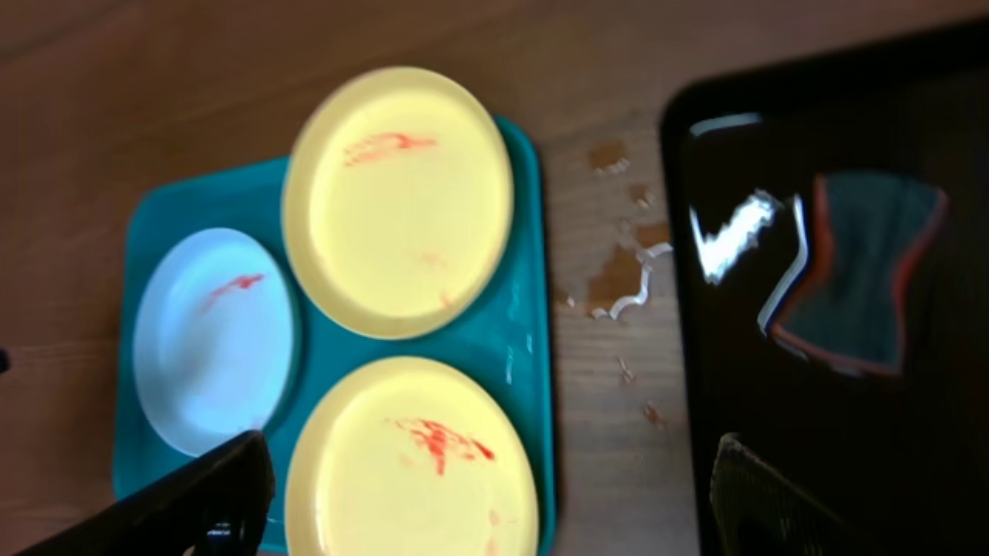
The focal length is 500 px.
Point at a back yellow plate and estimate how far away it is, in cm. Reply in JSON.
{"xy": [396, 203], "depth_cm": 36.6}
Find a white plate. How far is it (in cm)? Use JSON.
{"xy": [214, 331], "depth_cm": 43.3}
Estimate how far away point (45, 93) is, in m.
0.60
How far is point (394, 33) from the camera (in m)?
0.40
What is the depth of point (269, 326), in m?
0.41
